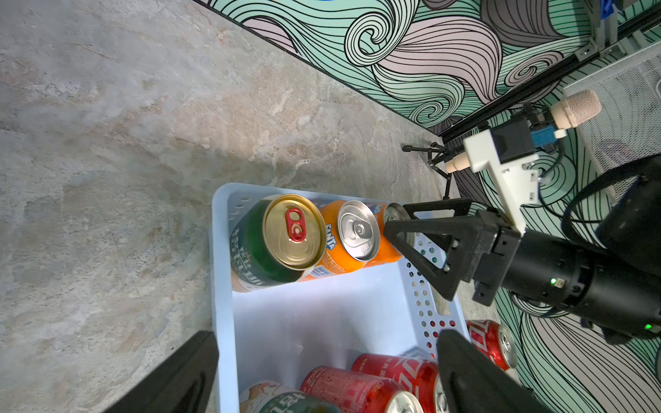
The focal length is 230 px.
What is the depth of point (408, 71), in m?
0.56
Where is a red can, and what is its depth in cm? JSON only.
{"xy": [361, 393], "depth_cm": 19.0}
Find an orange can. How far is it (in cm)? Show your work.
Pixel: (352, 225)
Edges: (337, 274), (357, 201)
Size in the image = sqrt((357 - 337)^2 + (274 - 201)^2) = 76 px
Actual size: about 6.7 cm
Depth = focal length * actual size / size in the image = 230 * 6.7 / 76 = 20.3 cm
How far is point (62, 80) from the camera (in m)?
0.21
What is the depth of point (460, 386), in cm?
8.0
